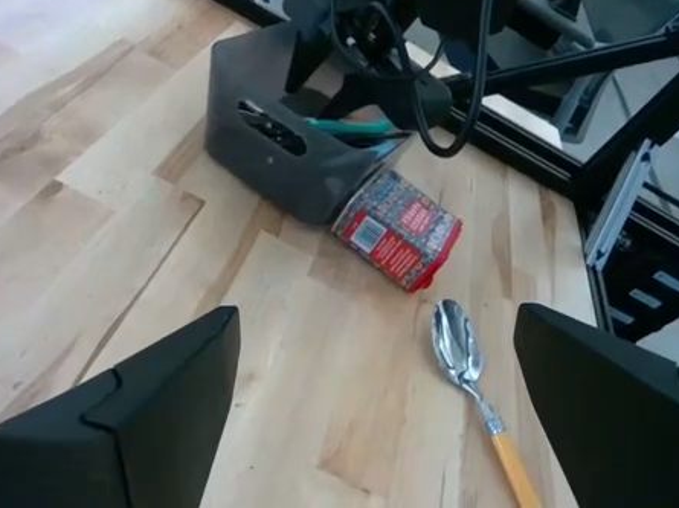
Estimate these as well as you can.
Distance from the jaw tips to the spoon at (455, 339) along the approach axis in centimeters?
21.3
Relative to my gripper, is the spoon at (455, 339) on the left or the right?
right
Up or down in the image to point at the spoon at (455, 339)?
down
